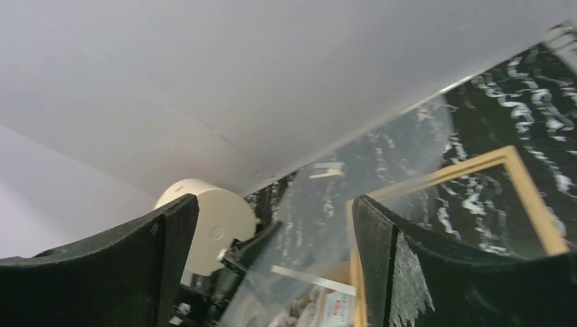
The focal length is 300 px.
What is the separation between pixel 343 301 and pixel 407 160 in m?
0.33

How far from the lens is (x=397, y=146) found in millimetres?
696

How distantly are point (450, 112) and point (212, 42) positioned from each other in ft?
1.78

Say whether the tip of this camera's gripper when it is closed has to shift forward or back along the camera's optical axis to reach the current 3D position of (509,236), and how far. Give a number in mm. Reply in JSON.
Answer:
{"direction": "forward", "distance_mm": 310}

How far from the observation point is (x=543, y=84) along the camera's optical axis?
540 millimetres

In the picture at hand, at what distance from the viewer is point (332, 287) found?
2.028 ft

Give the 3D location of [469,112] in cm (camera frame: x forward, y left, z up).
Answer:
(61.4, -37.8, 11.4)

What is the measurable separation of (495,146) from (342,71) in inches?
13.49

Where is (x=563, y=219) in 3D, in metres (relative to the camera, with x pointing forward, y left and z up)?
(0.428, -0.402, -0.077)

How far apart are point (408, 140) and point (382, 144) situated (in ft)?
0.22

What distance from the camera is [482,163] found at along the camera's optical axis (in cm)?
53.7

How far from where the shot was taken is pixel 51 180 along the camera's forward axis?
2.715ft

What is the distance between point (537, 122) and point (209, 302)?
0.63m

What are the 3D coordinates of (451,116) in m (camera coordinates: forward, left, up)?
(0.639, -0.354, 0.110)

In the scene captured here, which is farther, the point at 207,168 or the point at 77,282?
the point at 207,168

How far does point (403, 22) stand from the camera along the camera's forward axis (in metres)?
0.59

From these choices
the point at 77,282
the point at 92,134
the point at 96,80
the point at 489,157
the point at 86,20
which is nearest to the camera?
the point at 77,282

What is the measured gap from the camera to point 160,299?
0.10m

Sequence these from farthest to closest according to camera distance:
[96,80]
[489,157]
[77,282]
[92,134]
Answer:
[92,134]
[96,80]
[489,157]
[77,282]

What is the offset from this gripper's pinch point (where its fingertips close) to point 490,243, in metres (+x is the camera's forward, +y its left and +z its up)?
(0.322, -0.333, -0.107)

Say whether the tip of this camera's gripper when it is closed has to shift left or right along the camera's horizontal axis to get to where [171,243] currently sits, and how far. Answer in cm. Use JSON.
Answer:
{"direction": "left", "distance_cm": 3.8}

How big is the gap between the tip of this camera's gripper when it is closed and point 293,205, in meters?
0.69

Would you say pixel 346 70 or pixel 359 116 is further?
pixel 359 116

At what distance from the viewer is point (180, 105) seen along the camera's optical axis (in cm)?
76.4

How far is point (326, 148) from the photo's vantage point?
0.85m

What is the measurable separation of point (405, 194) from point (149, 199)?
851 mm

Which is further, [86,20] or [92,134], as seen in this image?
[92,134]
